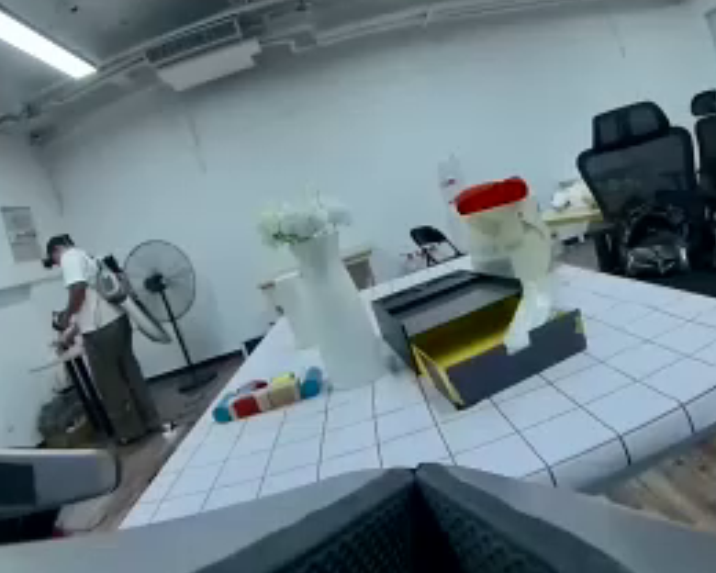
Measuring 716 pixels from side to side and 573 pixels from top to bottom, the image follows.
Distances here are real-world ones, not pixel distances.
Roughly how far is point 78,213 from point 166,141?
1.268 metres

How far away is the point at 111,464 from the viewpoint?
0.639 feet

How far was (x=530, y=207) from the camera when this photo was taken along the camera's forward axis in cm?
79.1

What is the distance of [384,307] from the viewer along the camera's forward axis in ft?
2.471

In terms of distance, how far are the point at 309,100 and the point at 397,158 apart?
1.094 metres

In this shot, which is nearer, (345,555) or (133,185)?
(345,555)

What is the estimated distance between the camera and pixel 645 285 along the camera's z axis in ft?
1.924

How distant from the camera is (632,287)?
23.77 inches

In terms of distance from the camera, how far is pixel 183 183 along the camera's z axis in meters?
4.151

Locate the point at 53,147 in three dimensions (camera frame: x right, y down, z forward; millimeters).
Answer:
(-3471, -1492, 4126)

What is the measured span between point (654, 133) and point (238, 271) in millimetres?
3730

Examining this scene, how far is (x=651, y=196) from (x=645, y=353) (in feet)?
4.876

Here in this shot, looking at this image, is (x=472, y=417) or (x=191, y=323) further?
(x=191, y=323)

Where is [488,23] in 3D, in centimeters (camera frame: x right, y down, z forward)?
(136.9, -290.7, 391.3)

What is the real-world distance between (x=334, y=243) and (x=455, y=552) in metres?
0.558

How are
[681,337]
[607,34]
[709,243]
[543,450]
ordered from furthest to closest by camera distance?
[607,34]
[709,243]
[681,337]
[543,450]

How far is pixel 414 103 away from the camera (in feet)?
13.249

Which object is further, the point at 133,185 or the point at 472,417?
the point at 133,185

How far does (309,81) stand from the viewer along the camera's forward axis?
13.277 ft

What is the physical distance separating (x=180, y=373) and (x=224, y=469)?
4.029 meters

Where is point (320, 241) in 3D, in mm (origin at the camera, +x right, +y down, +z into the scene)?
(-55, -66, 612)

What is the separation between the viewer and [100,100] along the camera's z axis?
4.070 meters

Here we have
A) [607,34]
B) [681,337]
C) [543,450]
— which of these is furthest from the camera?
[607,34]
